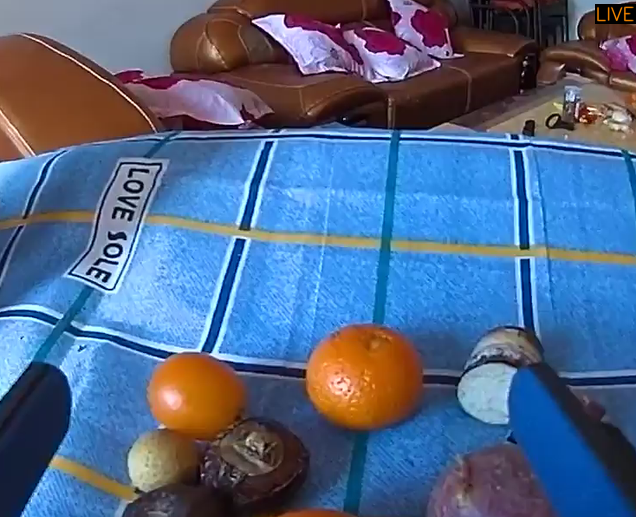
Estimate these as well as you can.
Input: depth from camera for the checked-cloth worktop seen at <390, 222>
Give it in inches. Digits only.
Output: 11.5
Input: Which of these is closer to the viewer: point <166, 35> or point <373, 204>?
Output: point <373, 204>
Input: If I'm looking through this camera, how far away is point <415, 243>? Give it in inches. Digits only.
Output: 11.2
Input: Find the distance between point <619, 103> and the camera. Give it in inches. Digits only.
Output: 68.6
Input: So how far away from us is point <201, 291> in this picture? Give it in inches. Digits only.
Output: 10.6
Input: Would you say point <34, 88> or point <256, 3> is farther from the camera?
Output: point <256, 3>
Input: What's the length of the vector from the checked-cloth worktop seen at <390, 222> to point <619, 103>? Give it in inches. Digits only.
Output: 75.7
